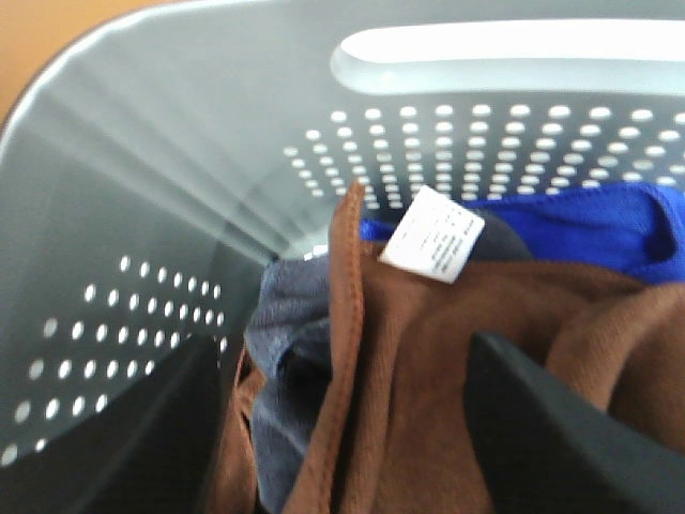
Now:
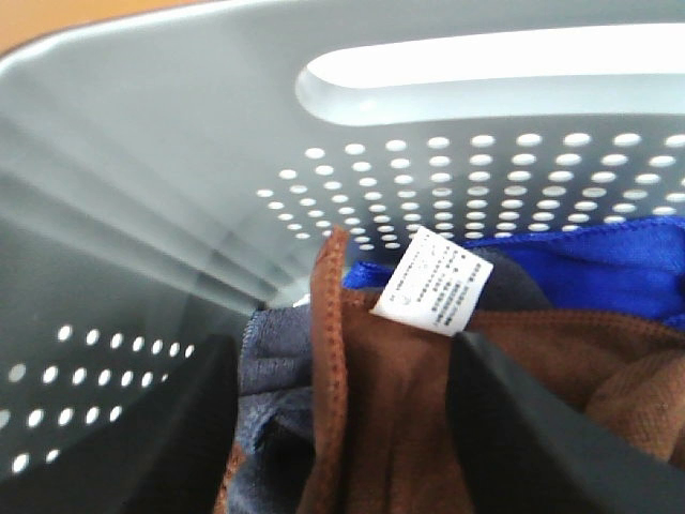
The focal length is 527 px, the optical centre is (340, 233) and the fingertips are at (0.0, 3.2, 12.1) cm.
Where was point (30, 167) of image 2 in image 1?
[107, 120]
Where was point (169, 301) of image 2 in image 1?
[202, 245]
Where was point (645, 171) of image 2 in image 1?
[617, 142]
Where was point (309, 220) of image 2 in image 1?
[326, 178]
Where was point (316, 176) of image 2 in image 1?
[336, 137]
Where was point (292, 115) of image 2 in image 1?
[324, 83]
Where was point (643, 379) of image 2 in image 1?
[604, 313]
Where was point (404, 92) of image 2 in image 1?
[419, 67]
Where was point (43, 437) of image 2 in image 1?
[106, 350]
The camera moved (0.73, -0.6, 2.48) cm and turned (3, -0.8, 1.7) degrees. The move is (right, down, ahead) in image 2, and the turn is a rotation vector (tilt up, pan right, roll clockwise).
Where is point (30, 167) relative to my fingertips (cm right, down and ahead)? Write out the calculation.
Same point in image 1: (107, 120)
Lens distortion: small
Corrected for the turn = (107, 120) rotated by (-3, 0.8, -1.7) degrees = (115, 156)
Parallax in x = 115 − 30 = 85 px
Pixels from centre = 115 − 340 = -225 px
Depth = (focal length × move right − pixels from centre × move ahead) / parallax = (527 × 0.73 − (-225) × 2.48) / 85 = (384.71 − (-558)) / 85 = 942.71 / 85 = 11.1 cm
Right of the camera = (x − centre x) × depth / focal length = (30 − 340) × 11.1 / 527 = -6.5 cm
Down from the camera = (y − centre y) × depth / focal length = (167 − 233) × 11.1 / 527 = -1.4 cm
From the fingertips = (right, down, depth) − fingertips = (-6.5, -1.4, 11.1) − (0.0, 3.2, 12.1) = (-6.5, -4.6, -1.0) cm
Between the fingers? no
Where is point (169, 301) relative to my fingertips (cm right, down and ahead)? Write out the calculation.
Same point in image 1: (202, 245)
Lens distortion: small
Corrected for the turn = (202, 245) rotated by (-3, 0.8, -1.7) degrees = (210, 277)
Parallax in x = 210 − 169 = 41 px
Pixels from centre = 210 − 340 = -130 px
Depth = (focal length × move right − pixels from centre × move ahead) / parallax = (527 × 0.73 − (-130) × 2.48) / 41 = (384.71 − (-322.4)) / 41 = 707.11 / 41 = 17.2 cm
Right of the camera = (x − centre x) × depth / focal length = (169 − 340) × 17.2 / 527 = -5.6 cm
Down from the camera = (y − centre y) × depth / focal length = (301 − 233) × 17.2 / 527 = 2.2 cm
From the fingertips = (right, down, depth) − fingertips = (-5.6, 2.2, 17.2) − (0.0, 3.2, 12.1) = (-5.6, -1.0, 5.1) cm
Between the fingers? no
